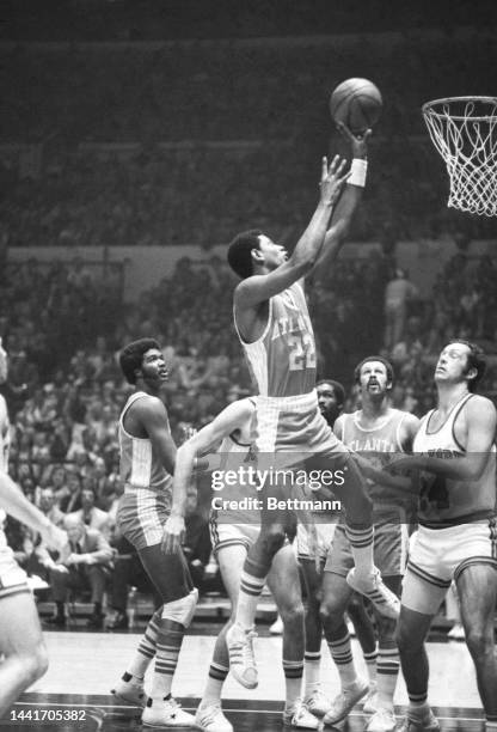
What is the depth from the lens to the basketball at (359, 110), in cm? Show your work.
Edges: (355, 77), (355, 136)
Real size parallel to the image plane ≈ 31.0 cm
Size in pixels = 136 - 77 = 59 px
Focal length ≈ 1200 px
Depth = focal length * real size / size in pixels = 1200 * 31.0 / 59 = 630.5 cm
